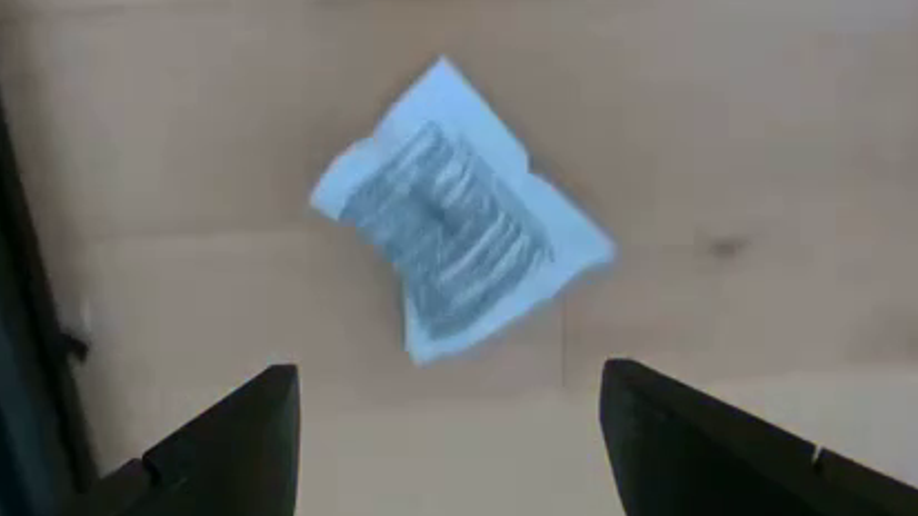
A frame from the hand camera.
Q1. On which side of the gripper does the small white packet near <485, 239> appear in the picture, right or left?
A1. right

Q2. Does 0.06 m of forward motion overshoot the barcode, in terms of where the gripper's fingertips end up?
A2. yes

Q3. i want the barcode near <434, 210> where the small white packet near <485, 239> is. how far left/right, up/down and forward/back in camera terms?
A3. 0.011 m right, 0.006 m down, 0.003 m forward

